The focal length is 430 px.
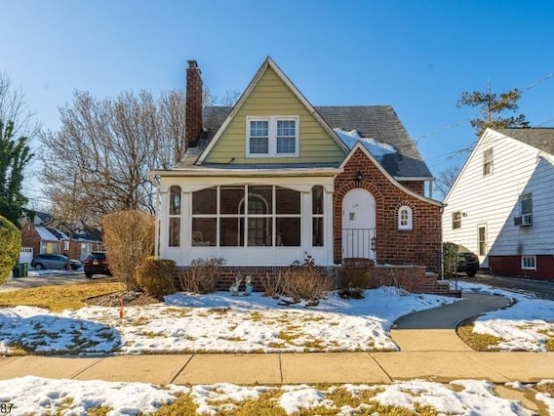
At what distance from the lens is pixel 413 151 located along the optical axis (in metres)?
15.7

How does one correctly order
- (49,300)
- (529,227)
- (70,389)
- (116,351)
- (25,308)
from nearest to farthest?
(70,389), (116,351), (25,308), (49,300), (529,227)

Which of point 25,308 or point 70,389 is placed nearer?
point 70,389

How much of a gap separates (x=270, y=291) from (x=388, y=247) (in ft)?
13.8

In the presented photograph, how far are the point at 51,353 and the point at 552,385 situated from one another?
6.83 meters

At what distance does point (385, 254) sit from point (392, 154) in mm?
4242

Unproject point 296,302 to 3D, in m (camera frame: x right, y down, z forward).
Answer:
(0.45, 2.25, 10.27)

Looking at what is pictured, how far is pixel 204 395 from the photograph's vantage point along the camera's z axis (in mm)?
4604

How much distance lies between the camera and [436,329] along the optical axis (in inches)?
311

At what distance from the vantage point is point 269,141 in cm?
1459

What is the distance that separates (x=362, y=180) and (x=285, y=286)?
172 inches

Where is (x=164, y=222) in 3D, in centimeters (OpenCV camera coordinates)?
(-332, 41, 1261)

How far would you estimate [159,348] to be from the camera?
663 centimetres

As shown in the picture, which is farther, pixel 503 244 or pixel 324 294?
pixel 503 244

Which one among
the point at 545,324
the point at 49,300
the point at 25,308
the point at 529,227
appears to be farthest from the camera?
the point at 529,227

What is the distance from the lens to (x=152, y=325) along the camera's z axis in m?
7.97

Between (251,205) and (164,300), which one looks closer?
(164,300)

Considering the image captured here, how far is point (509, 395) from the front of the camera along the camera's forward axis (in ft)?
15.4

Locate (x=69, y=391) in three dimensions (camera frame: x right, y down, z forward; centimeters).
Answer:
(-223, 197, 460)

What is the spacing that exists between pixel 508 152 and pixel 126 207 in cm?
1996

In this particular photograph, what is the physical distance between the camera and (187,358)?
20.3 ft

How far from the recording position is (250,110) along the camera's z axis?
14650 millimetres

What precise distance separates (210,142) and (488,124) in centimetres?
2793
